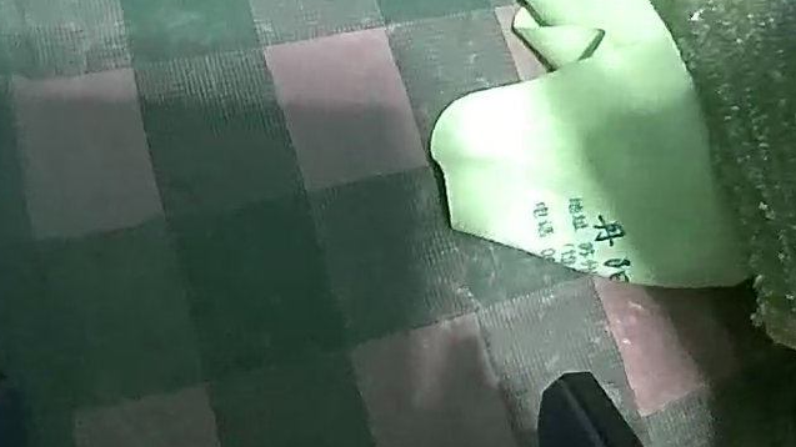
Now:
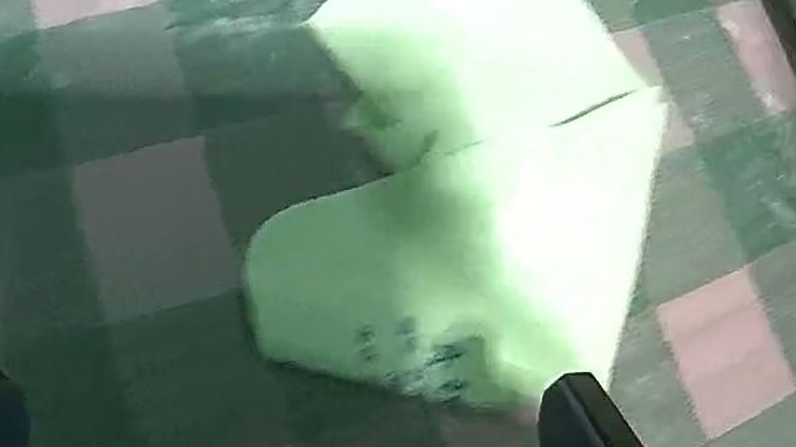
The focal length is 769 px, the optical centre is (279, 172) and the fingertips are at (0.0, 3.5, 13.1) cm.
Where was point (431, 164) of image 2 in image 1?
[595, 61]
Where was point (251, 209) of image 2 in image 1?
[434, 94]
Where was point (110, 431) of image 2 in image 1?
[307, 296]
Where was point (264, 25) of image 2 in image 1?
out of view
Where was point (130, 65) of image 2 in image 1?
out of view
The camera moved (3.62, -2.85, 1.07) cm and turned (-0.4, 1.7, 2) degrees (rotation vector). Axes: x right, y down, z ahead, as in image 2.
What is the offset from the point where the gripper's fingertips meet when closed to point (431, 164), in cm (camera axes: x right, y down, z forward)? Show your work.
In image 1: (595, 61)
Lens distortion: too large to triangulate
Estimated depth ≈ 16.2 cm
Right of the camera = (x - centre x) · depth / focal length = (431 - 279) · 16.2 / 769 = 3.2 cm
Down from the camera = (y - centre y) · depth / focal length = (164 - 172) · 16.2 / 769 = -0.2 cm
From the fingertips = (right, down, depth) - fingertips = (3.2, -0.2, 16.2) - (0.0, 3.5, 13.1) = (3.2, -3.7, 3.1) cm
Would the fingertips close on that exact spot? no
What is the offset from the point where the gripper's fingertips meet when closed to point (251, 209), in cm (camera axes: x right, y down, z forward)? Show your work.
In image 1: (434, 94)
Lens distortion: small
Corrected for the turn = (434, 94) rotated by (0.4, -1.7, -2) degrees = (408, 84)
Shift in x = 408 - 251 = 157 px
Pixels from centre = 408 - 279 = 129 px
Depth = (focal length · move right - pixels from centre · move ahead) / shift = (769 · 3.62 - 129 · 1.07) / 157 = (2783.78 - 138.03) / 157 = 2645.75 / 157 = 16.9 cm
Right of the camera = (x - centre x) · depth / focal length = (251 - 279) · 16.9 / 769 = -0.6 cm
Down from the camera = (y - centre y) · depth / focal length = (209 - 172) · 16.9 / 769 = 0.8 cm
From the fingertips = (right, down, depth) - fingertips = (-0.6, 0.8, 16.9) - (0.0, 3.5, 13.1) = (-0.6, -2.7, 3.8) cm
Would the fingertips close on that exact spot? no
